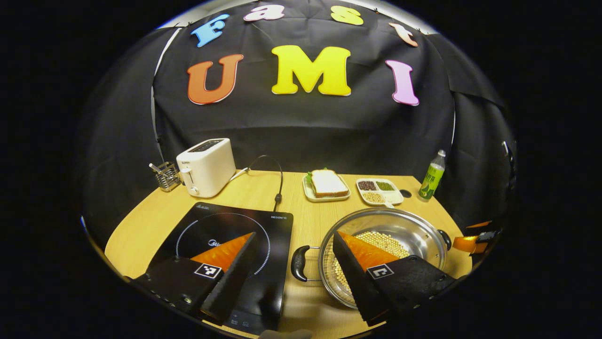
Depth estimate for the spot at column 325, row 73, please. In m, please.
Depth: 0.481 metres.
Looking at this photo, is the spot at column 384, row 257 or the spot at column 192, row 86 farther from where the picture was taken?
The spot at column 192, row 86, it's more distant.
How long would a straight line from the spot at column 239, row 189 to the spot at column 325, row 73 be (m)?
Roughly 0.600 metres.
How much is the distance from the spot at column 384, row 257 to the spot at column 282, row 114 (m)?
I'd say 0.598 metres.
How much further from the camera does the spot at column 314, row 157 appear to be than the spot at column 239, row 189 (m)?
0.176 metres behind.
